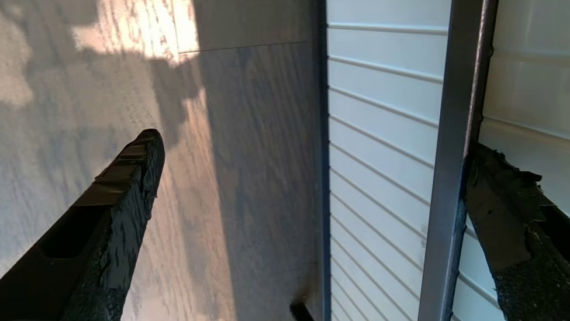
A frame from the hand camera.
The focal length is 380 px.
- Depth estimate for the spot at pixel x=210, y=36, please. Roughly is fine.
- 33 centimeters
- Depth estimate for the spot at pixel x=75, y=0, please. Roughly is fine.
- 29 centimeters
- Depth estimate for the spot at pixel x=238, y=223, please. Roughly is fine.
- 41 centimeters
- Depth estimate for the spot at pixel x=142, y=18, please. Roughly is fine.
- 31 centimeters
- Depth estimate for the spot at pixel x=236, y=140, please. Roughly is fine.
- 37 centimeters
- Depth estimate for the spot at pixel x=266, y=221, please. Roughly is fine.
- 42 centimeters
